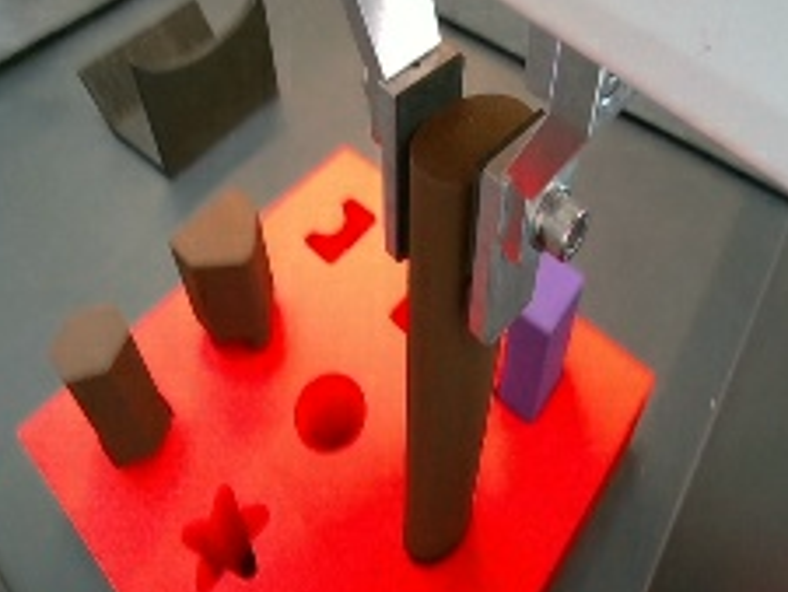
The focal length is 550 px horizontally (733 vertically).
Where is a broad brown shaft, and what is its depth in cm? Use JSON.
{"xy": [450, 373], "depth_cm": 15.9}
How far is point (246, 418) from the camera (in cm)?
27.2
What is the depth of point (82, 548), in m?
0.294
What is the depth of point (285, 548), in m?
0.241
